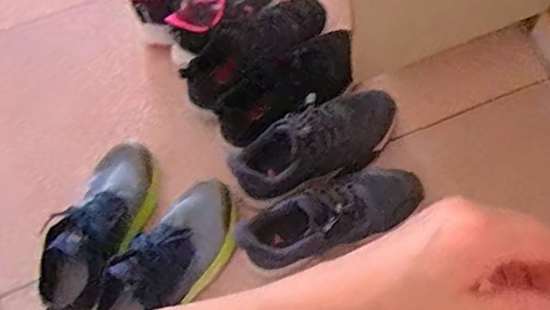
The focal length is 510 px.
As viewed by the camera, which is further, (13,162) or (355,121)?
(13,162)

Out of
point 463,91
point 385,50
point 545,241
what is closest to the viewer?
point 545,241

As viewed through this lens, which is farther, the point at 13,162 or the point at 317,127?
the point at 13,162

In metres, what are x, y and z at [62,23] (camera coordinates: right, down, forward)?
(-0.417, -0.263, 1.095)

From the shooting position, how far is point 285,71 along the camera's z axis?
3.005 ft

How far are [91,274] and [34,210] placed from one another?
21.9cm

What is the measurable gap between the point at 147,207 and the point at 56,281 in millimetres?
159

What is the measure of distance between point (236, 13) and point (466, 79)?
426mm

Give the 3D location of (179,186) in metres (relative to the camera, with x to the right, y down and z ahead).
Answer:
(-0.168, 0.058, 0.959)

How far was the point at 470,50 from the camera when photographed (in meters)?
0.895

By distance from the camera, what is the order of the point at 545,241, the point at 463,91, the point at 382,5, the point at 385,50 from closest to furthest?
the point at 545,241, the point at 382,5, the point at 385,50, the point at 463,91

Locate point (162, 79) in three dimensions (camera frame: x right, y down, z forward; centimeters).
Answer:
(-20.0, -13.7, 96.9)

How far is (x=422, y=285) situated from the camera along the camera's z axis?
24.7cm

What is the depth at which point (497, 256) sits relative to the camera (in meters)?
0.241

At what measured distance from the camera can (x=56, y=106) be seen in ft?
3.216

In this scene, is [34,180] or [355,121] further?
[34,180]

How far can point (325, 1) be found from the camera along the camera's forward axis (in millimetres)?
1050

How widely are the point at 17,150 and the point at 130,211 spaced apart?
11.01 inches

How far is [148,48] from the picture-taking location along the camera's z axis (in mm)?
975

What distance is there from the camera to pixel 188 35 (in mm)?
943

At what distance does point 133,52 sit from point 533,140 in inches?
29.17

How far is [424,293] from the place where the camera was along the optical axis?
0.248 metres

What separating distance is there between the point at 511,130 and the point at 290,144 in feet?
1.335
